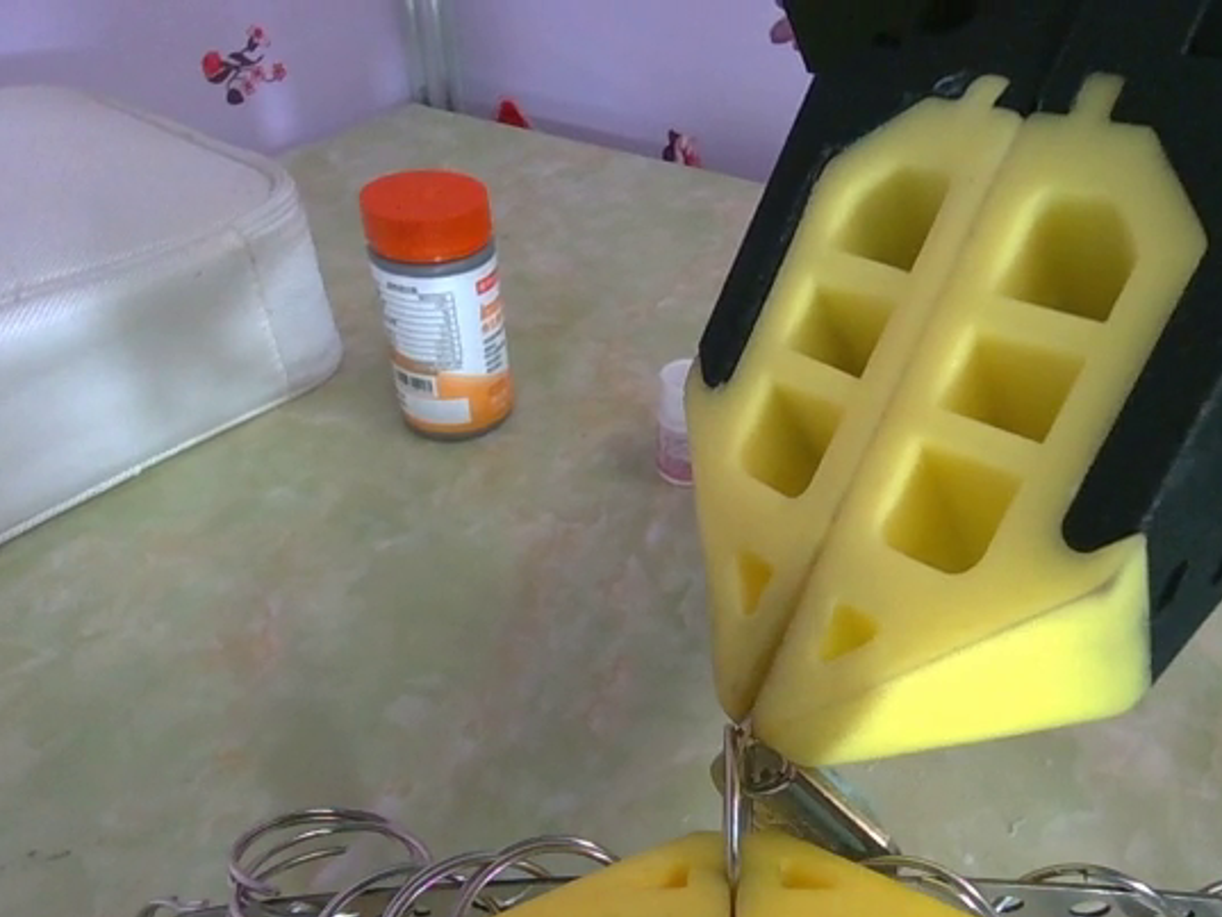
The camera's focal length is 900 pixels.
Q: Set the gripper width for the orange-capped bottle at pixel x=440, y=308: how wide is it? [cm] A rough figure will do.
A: 5 cm
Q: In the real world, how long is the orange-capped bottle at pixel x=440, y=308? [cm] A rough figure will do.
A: 12 cm
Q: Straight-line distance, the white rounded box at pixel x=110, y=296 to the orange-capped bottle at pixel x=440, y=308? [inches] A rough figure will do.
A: 5 in
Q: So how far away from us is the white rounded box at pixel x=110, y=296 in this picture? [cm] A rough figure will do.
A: 35 cm
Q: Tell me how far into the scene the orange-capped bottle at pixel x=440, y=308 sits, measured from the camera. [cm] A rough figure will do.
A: 37 cm
